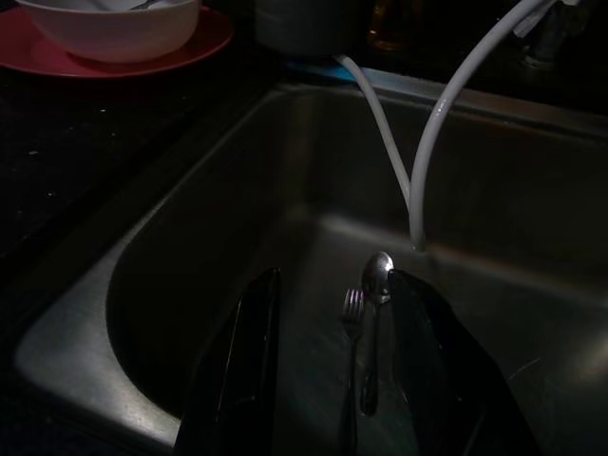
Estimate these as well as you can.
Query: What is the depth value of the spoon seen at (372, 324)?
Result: 43.5 centimetres.
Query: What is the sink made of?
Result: The sink seems to be made of stainless steel.
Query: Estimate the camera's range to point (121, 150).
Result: 25.2 centimetres.
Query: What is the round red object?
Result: It is a plate with a white bowl on it.
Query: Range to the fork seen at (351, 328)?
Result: 43.1 centimetres.
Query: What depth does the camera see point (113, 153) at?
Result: 24.8 centimetres.
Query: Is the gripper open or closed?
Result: It is open.
